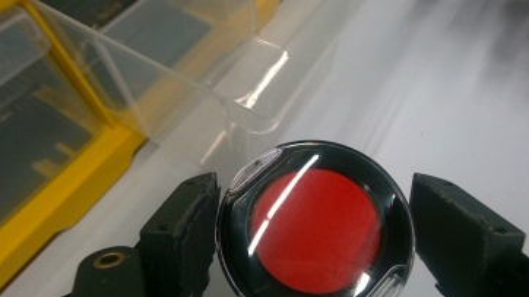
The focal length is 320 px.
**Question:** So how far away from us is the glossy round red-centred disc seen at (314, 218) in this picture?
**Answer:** approximately 8.7cm

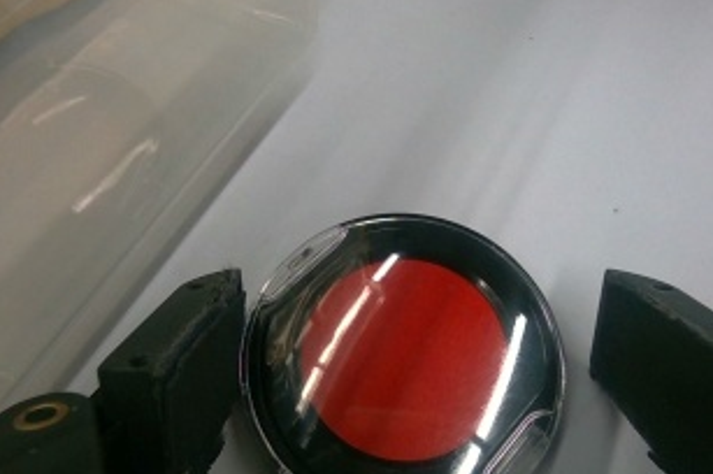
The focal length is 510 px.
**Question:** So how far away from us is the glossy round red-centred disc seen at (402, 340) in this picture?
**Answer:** approximately 8.9cm

